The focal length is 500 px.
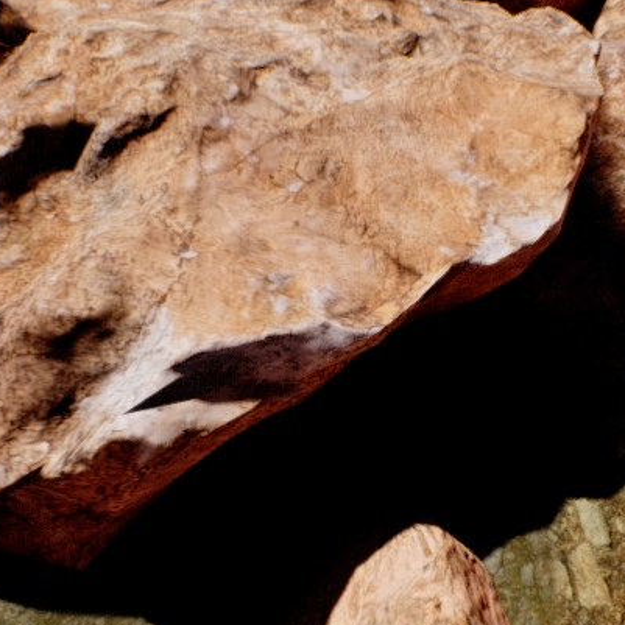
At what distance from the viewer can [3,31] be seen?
1017 inches

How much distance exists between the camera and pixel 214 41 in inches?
985

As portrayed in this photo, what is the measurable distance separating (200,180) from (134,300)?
5.60 m

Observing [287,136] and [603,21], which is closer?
[287,136]

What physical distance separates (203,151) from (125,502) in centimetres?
1226

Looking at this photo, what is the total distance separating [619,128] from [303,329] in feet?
99.2

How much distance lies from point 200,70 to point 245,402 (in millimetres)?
14003

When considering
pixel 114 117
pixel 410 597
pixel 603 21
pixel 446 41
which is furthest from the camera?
pixel 603 21

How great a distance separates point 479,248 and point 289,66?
490 inches

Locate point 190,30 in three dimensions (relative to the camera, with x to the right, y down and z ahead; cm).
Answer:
(-518, -1240, 2556)

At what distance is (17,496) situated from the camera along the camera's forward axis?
1362cm

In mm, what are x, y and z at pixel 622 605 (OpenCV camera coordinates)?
(11990, 11299, 16521)

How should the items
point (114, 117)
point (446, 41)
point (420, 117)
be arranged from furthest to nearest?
point (446, 41), point (420, 117), point (114, 117)

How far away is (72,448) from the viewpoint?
12.5 metres

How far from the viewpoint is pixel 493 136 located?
20.4 m

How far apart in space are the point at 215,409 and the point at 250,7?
25.4 metres

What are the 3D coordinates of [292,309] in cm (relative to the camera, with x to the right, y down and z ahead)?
(-49, 1, 1484)

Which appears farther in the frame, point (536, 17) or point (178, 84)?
point (536, 17)

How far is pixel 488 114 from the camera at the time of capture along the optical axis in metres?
21.2

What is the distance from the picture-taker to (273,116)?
845 inches

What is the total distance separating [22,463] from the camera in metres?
13.0

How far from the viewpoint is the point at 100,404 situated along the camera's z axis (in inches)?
517
